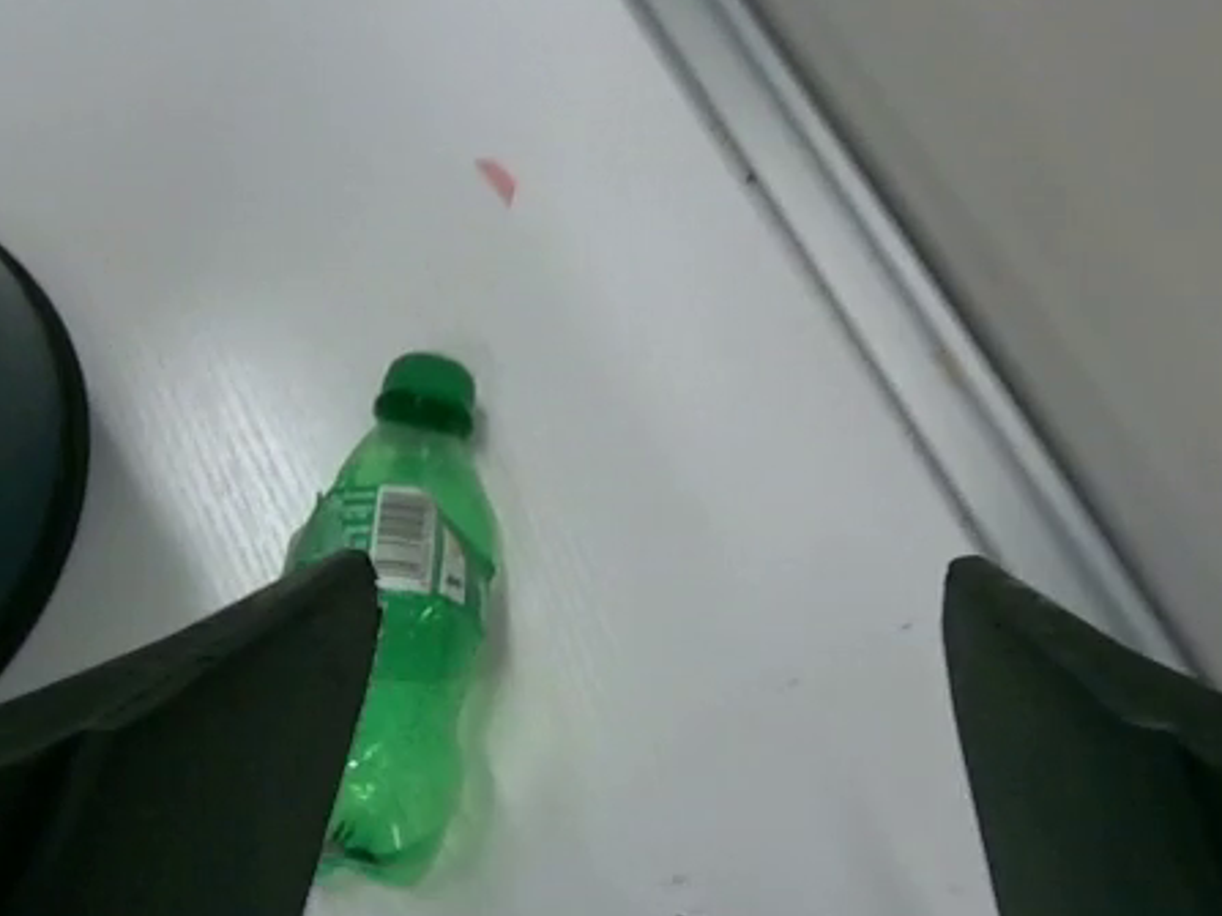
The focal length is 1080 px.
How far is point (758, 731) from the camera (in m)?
0.34
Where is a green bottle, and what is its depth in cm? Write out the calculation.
Position in the image: (408, 504)
Endpoints: (346, 863), (425, 352)
Size in pixels = √((425 - 346)² + (863 - 352)²) = 517 px
Physical size ≈ 15.7 cm
Depth = focal length · physical size / size in pixels = 1080 · 15.7 / 517 = 32.8 cm
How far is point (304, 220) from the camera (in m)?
0.39
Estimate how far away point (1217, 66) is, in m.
0.27
